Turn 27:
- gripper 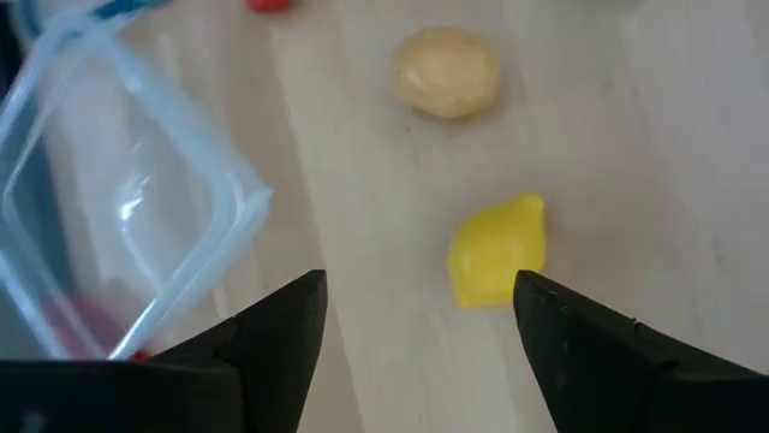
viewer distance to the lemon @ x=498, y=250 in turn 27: 0.17 meters
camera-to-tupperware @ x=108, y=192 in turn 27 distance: 0.30 meters
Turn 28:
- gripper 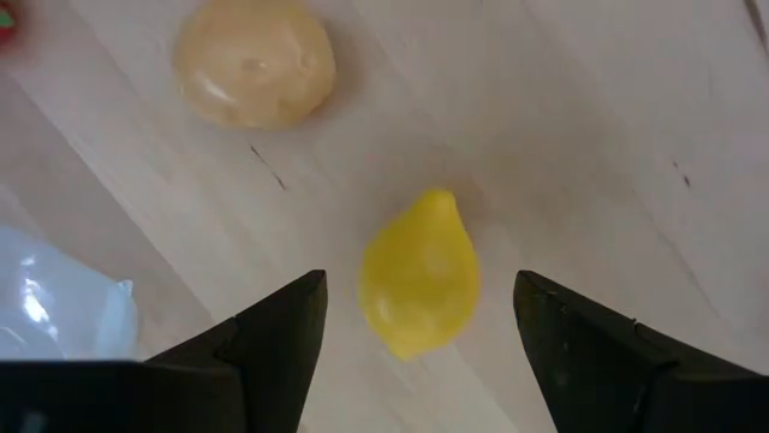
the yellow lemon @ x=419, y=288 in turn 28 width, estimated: 0.04 meters
